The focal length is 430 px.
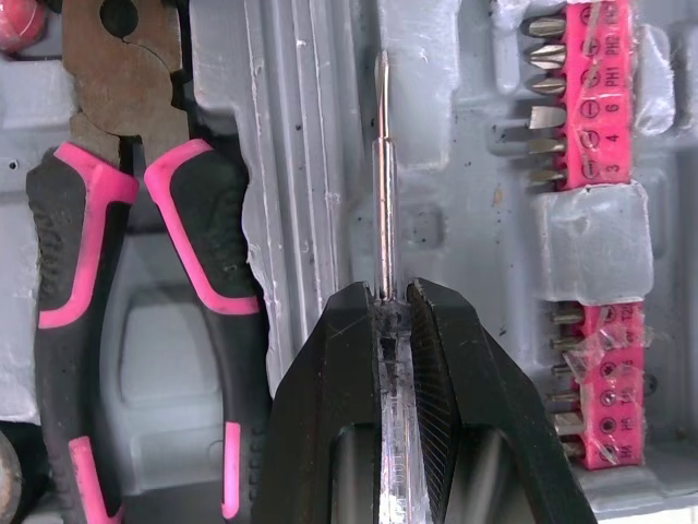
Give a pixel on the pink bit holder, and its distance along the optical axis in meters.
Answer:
(596, 108), 0.112 meters

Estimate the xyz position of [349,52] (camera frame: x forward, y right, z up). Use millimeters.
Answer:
(109, -1, 53)

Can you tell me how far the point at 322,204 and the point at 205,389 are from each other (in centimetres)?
5.8

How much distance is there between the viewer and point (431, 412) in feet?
0.24

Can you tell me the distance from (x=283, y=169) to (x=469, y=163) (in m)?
0.05

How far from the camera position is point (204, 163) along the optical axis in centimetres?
10.4

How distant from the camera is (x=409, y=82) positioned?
4.29 inches

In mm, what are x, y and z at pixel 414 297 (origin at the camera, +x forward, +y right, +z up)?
(97, 14, -8)

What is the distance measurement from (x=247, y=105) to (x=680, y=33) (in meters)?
0.12

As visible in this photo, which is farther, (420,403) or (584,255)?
(584,255)

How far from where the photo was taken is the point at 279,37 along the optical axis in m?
0.10

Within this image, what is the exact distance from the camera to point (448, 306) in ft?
0.28

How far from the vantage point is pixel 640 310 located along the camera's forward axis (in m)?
0.12

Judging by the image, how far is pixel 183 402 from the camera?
11.4 centimetres

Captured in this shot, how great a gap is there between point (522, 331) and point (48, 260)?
0.412 ft

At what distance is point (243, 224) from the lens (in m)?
0.11

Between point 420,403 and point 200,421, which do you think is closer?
point 420,403
